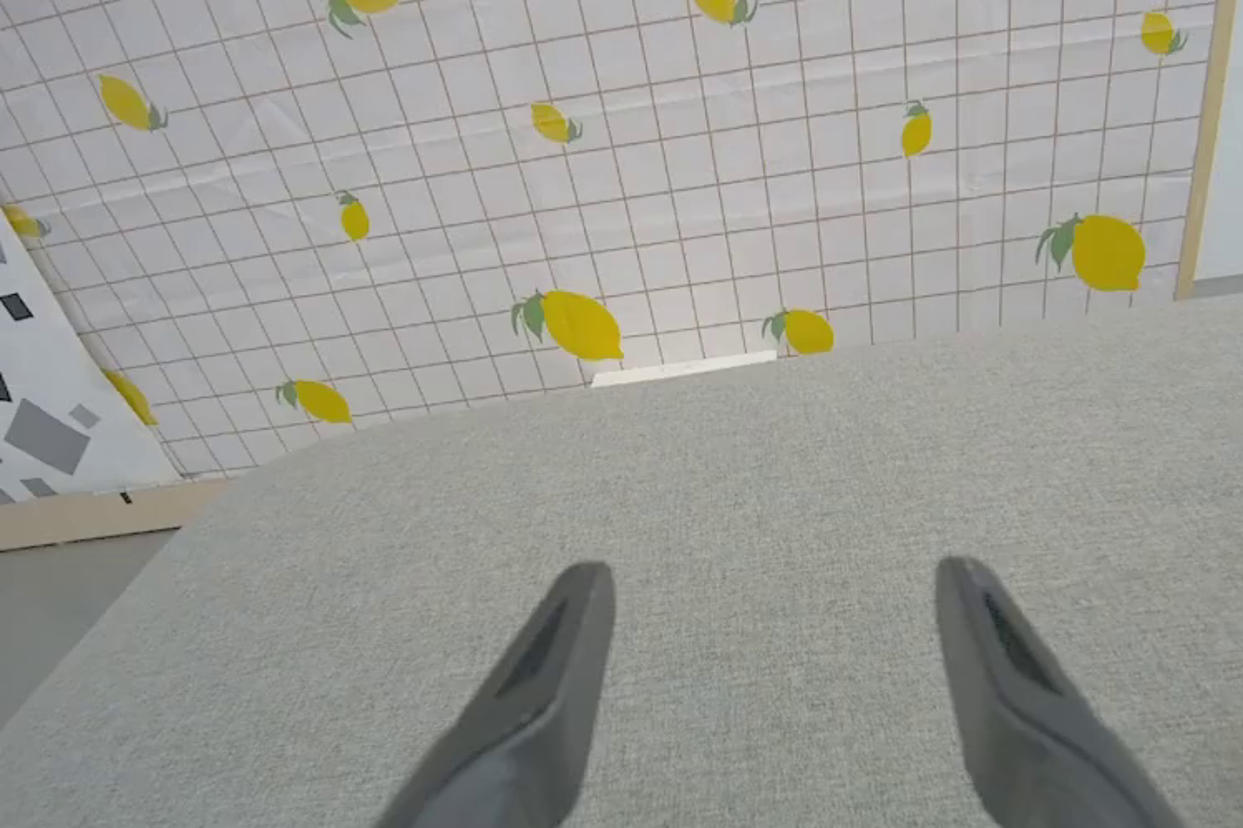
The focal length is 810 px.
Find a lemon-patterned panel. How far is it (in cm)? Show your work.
Position in the image: (677, 161)
Edges: (32, 217), (1184, 217)
Size in pixels = 1184 - 32 = 1152 px
Physical size ≈ 125.4 cm
Depth = focal length * physical size / size in pixels = 810 * 125.4 / 1152 = 88.2 cm
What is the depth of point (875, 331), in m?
0.937
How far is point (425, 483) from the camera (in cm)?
37.6
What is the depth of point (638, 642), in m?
0.258
